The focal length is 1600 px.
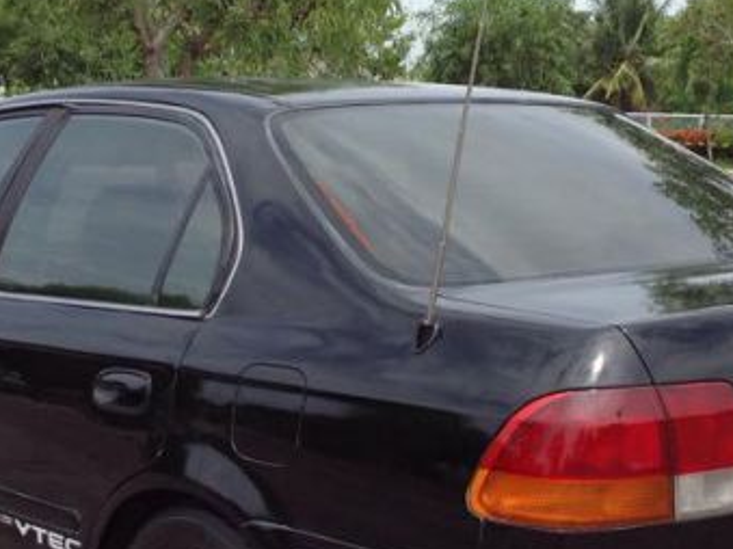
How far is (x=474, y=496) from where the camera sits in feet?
9.06

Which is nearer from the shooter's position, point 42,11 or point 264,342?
point 264,342

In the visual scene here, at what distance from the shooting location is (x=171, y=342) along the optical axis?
3402mm

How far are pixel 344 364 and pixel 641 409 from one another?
1.93 feet

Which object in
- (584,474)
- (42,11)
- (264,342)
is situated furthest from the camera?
(42,11)

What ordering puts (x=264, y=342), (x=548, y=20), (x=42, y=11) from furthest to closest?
1. (x=548, y=20)
2. (x=42, y=11)
3. (x=264, y=342)

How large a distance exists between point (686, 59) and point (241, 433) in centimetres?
5281

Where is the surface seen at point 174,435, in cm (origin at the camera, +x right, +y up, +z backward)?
(-40, -33, -330)

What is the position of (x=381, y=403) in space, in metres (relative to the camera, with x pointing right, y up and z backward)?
(0.03, -0.24, -2.92)

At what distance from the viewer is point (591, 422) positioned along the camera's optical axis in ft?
8.92

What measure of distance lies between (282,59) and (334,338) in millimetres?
12389

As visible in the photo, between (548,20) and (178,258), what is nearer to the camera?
(178,258)

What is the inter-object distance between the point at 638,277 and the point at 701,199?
75cm

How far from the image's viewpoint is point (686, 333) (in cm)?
284

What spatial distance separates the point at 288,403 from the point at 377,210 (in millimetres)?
517

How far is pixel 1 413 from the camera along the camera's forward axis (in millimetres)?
3821

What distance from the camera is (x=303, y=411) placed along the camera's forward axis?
3048 mm

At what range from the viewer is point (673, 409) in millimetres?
2764

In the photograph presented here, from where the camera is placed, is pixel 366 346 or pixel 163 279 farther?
pixel 163 279

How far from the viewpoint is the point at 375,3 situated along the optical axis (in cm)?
1452

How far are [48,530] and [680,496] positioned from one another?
158cm

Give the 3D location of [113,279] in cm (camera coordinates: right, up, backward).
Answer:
(-58, -1, -371)

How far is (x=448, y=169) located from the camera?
3.64 metres
